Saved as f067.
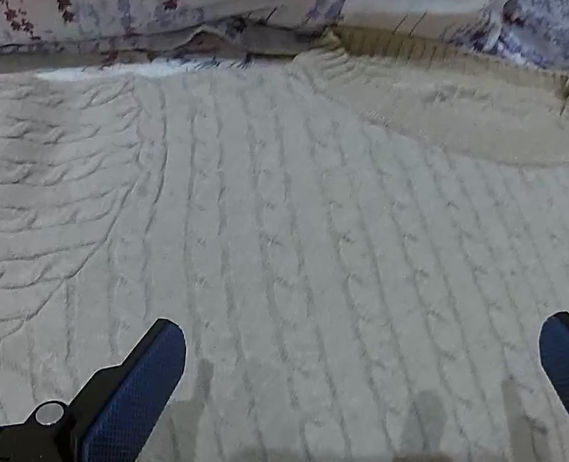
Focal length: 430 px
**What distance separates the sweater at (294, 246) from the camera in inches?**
6.8 in

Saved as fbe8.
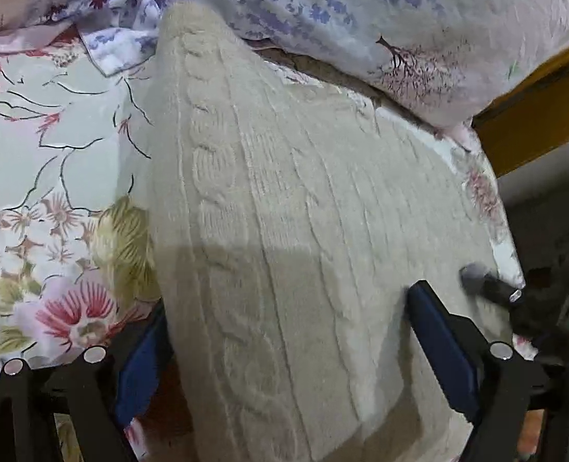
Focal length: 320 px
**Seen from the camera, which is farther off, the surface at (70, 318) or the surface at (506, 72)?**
the surface at (506, 72)

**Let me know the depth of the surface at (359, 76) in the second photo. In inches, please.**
9.9 in

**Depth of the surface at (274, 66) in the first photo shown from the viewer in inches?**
9.3 in

